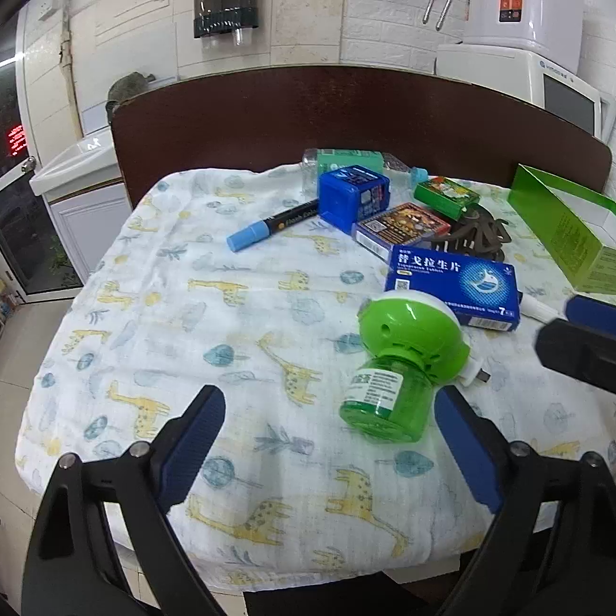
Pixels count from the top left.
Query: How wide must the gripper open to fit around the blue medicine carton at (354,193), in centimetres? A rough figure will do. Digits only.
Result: 7
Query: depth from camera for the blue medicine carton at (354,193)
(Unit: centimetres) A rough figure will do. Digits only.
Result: 24
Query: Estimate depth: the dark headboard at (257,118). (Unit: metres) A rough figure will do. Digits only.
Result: 0.29
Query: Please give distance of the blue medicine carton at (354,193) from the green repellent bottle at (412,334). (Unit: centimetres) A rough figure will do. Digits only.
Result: 16
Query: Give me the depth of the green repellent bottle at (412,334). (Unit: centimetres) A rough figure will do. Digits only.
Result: 14
